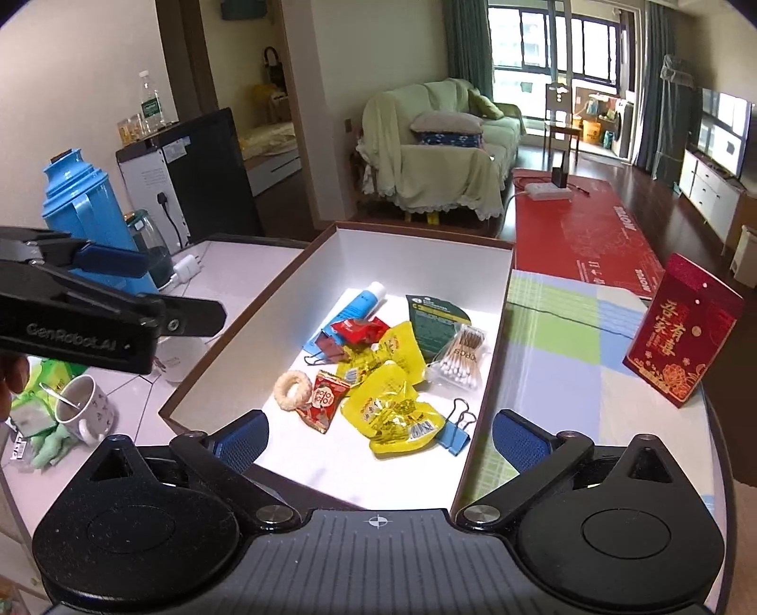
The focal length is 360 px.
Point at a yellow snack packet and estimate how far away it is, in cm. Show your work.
Position in the image: (398, 344)
Opposite edges: (341, 378), (419, 349)
Size in the image = √((419 - 341)² + (378 - 349)²) = 83 px
Actual size ≈ 10.0 cm
Depth = focal length × actual size / size in the image = 360 × 10.0 / 83 = 43.4 cm
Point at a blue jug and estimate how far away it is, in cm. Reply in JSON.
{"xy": [88, 206], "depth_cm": 32.0}
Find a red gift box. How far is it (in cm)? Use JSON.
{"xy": [674, 349], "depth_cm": 30.1}
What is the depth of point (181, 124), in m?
0.747
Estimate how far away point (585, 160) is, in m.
3.422
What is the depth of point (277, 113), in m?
3.884
